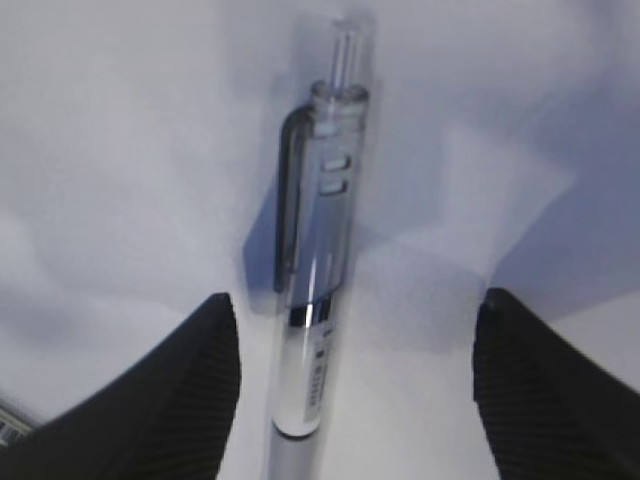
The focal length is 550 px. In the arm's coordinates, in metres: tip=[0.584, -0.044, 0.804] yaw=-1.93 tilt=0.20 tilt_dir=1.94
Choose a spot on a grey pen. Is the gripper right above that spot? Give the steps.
Grey pen: at (322, 136)
Going straight down, the gripper lands at: (354, 294)
Error right in the picture ≈ -0.006 m
Error up in the picture ≈ 0.041 m
Picture right, in the arm's axes = (cos(yaw), sin(yaw)) = (cos(-1.93), sin(-1.93)) = (-0.352, -0.936)
Picture up, in the arm's axes = (-sin(yaw), cos(yaw)) = (0.936, -0.352)
Move = error right × picture right + error up × picture up = -0.006 × (-0.352, -0.936) + 0.041 × (0.936, -0.352) = (0.040, -0.009) m
Goal = tip + move = (0.584, -0.044) + (0.040, -0.009) = (0.624, -0.053) m
Distance to move = √(0.040² + (-0.009)²) = 0.041 m
Lined up (within 0.02 m)? 0.041 ≥ 0.02, so no
